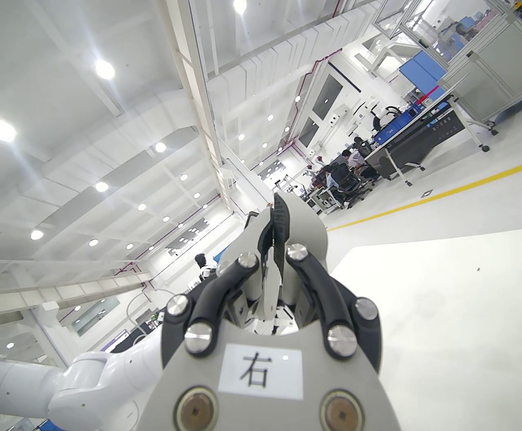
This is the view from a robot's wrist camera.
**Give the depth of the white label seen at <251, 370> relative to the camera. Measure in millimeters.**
50 mm

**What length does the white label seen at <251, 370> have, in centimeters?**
2.2 cm

